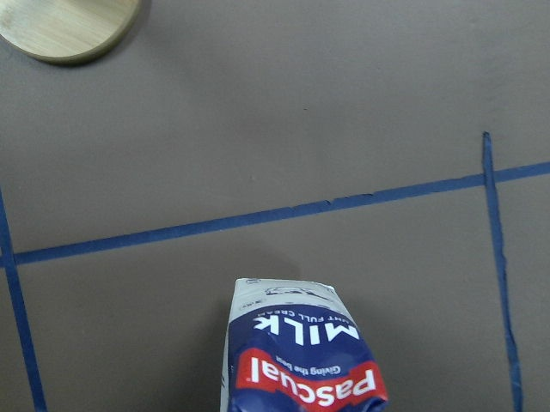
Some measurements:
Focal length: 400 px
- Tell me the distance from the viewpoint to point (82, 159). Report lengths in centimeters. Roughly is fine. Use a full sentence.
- Point (82, 159) lies at roughly 32 centimeters from the camera.
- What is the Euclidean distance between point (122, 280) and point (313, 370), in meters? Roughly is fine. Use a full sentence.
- Taking depth into account, point (122, 280) and point (313, 370) are 0.20 meters apart.
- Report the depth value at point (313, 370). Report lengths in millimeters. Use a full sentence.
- In camera coordinates, point (313, 370) has a depth of 183 millimeters.
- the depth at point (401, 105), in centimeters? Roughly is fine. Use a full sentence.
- Along the camera's viewing axis, point (401, 105) is 33 centimeters out.
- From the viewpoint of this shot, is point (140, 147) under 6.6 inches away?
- no
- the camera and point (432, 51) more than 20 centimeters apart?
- yes
